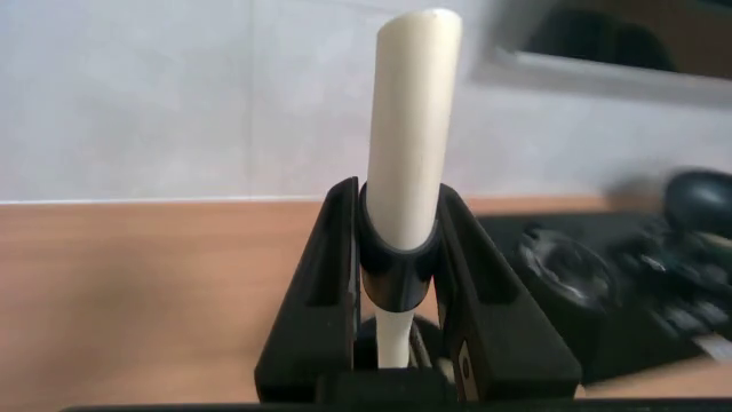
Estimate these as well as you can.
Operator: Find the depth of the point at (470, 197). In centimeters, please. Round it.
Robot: 77
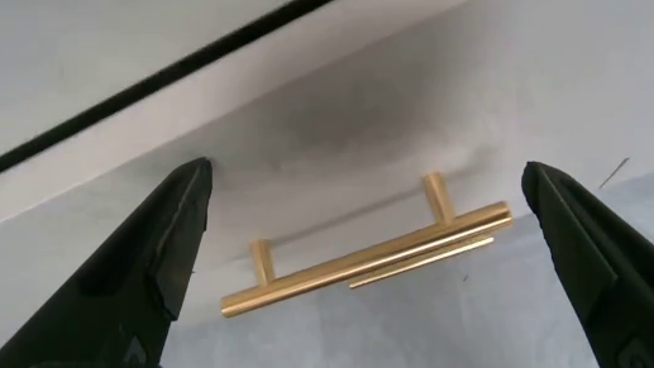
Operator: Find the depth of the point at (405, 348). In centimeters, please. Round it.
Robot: 59
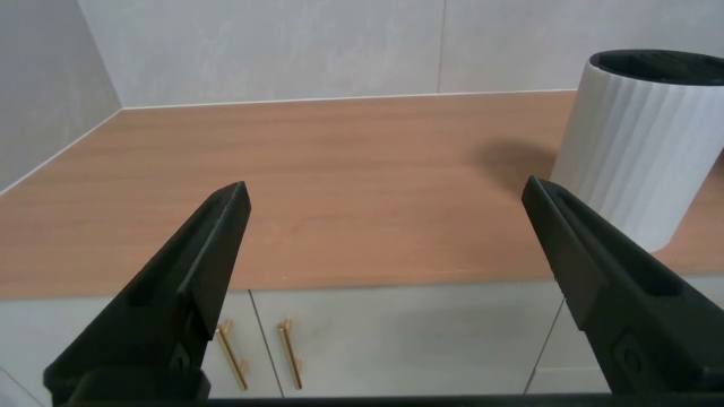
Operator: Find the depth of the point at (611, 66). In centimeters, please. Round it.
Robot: 40
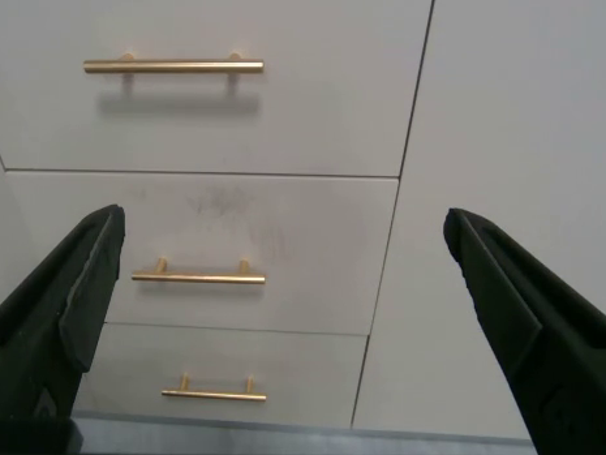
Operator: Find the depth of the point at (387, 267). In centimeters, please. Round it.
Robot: 50
